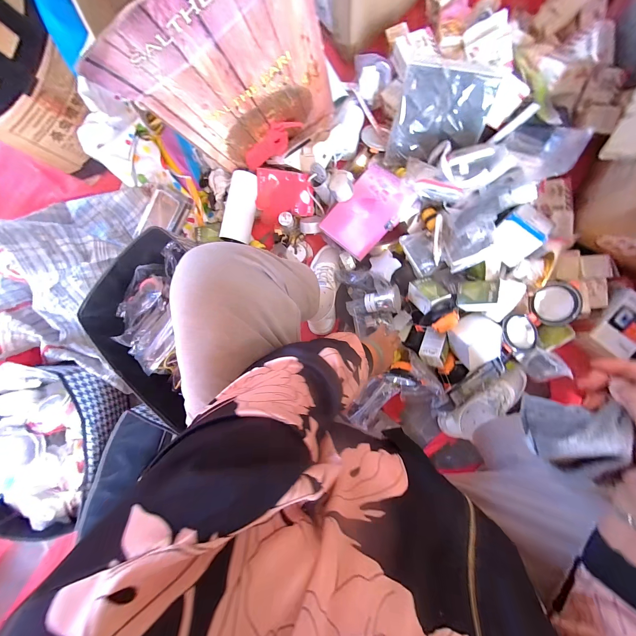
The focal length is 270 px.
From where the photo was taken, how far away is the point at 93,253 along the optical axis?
0.763 m

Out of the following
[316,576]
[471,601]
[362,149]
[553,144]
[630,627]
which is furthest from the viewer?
[362,149]

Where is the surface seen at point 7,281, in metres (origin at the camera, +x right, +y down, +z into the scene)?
(-0.884, -0.105, 0.770)

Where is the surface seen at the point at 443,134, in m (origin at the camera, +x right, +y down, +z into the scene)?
(0.289, -0.423, 0.624)

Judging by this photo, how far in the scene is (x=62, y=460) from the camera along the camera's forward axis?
2.369 ft

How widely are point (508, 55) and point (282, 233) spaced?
637 mm

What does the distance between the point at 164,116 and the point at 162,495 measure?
1.863 feet

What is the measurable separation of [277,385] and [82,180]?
107.4cm

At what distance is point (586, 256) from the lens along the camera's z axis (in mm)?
644

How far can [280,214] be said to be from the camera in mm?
710

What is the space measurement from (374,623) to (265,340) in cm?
27.7

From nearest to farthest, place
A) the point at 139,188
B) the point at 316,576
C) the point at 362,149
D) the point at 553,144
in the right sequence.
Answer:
the point at 316,576
the point at 553,144
the point at 362,149
the point at 139,188

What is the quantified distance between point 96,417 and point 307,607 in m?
0.844

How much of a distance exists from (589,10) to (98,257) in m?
1.375

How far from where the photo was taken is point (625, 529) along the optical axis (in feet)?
0.765

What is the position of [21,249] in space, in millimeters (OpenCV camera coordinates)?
(-709, -165, 646)

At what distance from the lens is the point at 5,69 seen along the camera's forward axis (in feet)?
1.835

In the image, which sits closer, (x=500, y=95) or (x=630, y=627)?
(x=630, y=627)

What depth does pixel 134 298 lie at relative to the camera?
0.691 m

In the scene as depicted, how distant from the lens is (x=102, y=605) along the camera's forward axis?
0.090 m

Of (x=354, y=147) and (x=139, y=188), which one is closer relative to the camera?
(x=354, y=147)

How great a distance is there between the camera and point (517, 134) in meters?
0.589

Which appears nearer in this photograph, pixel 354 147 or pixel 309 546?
pixel 309 546
